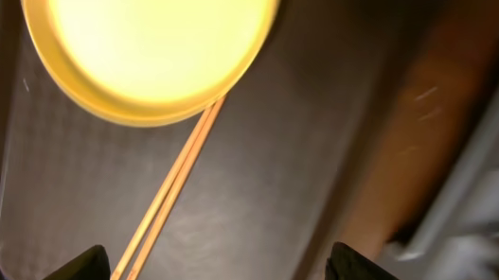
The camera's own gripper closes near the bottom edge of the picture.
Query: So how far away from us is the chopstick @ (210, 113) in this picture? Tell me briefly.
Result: Somewhere near 23.5cm.
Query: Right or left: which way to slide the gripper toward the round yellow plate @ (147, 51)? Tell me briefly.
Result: Confirmed: left.
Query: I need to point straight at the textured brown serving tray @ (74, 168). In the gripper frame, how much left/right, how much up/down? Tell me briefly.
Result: It's 12.3cm left and 4.9cm down in the gripper's frame.
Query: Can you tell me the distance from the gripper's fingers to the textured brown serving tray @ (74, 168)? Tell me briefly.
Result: Something like 21.4cm.
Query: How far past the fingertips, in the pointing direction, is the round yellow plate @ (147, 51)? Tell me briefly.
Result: That'd be 17.5cm.
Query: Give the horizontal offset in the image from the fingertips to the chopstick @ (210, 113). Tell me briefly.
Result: 0.3cm left, roughly.
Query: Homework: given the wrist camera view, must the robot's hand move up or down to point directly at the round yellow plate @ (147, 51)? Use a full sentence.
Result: Shift up, then it points at the round yellow plate @ (147, 51).
